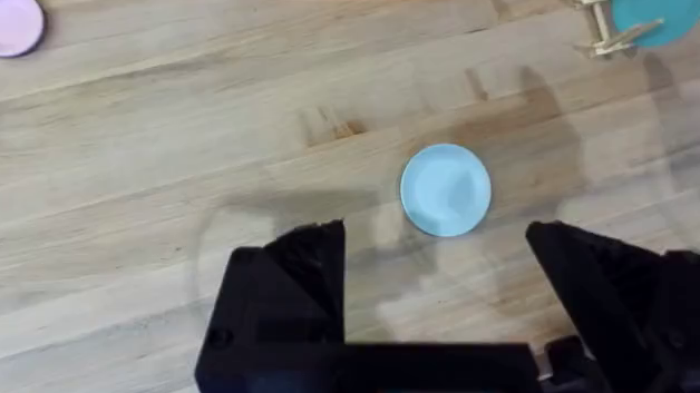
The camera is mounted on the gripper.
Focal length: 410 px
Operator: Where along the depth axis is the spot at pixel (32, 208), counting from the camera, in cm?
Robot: Approximately 44.8 centimetres.
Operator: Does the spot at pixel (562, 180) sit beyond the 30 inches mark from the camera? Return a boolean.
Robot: False
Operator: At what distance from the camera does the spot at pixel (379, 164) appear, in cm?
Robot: Approximately 50.0 centimetres.
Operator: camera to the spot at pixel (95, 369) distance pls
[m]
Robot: Approximately 0.447 metres.
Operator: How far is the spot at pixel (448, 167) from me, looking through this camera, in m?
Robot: Approximately 0.506 metres.
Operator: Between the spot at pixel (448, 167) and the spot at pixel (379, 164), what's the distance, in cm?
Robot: Approximately 8.6 centimetres.
